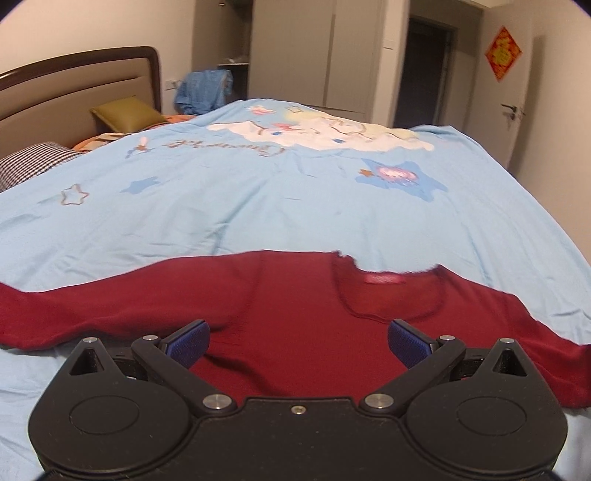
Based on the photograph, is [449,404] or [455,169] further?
[455,169]

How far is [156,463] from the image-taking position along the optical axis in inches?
1.42

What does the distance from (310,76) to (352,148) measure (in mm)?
1975

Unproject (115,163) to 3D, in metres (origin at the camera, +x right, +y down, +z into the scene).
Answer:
(-0.556, -0.272, 0.657)

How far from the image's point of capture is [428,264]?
16.79 inches

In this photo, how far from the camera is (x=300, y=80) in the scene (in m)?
2.387

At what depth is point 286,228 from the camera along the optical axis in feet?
1.568

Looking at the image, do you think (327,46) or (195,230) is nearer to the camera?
(195,230)

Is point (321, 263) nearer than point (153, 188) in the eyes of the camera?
Yes

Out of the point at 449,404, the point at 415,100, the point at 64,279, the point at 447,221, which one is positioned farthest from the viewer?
the point at 415,100

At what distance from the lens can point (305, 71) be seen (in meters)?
2.317

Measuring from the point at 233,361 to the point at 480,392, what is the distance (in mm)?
237

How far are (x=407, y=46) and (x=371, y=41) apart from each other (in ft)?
5.090

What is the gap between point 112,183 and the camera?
0.577m

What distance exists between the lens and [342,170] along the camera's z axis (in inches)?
28.94

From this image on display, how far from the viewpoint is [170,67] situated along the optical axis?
1.898 meters

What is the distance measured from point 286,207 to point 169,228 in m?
0.226

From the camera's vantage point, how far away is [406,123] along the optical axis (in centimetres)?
330.5

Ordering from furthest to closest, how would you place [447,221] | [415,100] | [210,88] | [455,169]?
[415,100] > [210,88] > [455,169] > [447,221]

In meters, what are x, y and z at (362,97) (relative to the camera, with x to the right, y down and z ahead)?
(0.612, -1.559, 2.371)

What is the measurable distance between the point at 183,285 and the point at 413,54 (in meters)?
4.336

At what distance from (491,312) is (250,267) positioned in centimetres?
35.1

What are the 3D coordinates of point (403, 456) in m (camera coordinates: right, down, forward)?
(0.020, 0.039, 0.041)
